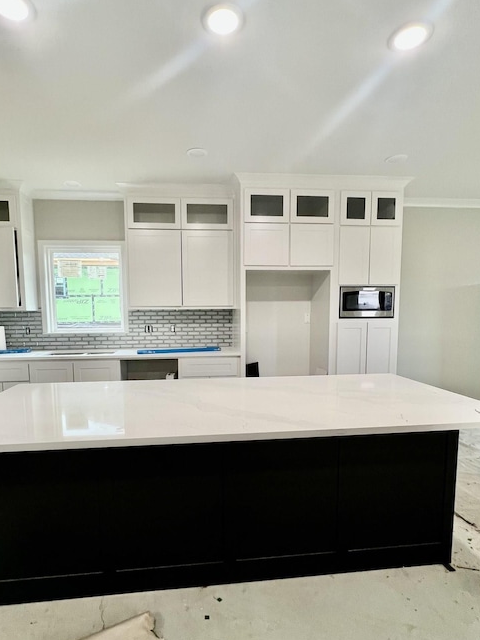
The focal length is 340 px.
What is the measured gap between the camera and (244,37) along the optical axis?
1.74 meters

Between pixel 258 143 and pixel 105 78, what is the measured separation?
1.27m

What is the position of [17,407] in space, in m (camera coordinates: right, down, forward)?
(-1.09, 0.43, 1.58)

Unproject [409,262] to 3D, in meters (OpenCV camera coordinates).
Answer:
(2.12, -0.70, 4.50)

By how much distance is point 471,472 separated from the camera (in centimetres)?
285

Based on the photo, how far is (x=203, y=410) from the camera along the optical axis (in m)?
1.59

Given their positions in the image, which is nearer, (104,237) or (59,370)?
(59,370)

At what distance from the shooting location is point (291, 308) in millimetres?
4263

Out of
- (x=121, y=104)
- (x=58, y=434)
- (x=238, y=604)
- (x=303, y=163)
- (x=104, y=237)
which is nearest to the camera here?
(x=58, y=434)

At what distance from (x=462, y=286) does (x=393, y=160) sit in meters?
2.25

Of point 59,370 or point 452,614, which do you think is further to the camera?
point 59,370

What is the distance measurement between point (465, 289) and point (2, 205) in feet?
18.4

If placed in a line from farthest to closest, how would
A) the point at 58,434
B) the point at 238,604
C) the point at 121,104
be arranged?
the point at 121,104, the point at 238,604, the point at 58,434

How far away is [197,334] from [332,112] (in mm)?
2622

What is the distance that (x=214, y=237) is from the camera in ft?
12.6

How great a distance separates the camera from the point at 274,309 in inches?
167

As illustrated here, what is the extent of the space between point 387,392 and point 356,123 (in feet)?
6.30

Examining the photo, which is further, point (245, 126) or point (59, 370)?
point (59, 370)

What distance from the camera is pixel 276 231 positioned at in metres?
3.63

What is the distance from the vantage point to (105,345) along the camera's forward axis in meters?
4.03

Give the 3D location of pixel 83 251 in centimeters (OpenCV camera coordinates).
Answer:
(-189, -81, 405)

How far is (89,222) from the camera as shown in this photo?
4032 millimetres

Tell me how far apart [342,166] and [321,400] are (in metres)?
2.54
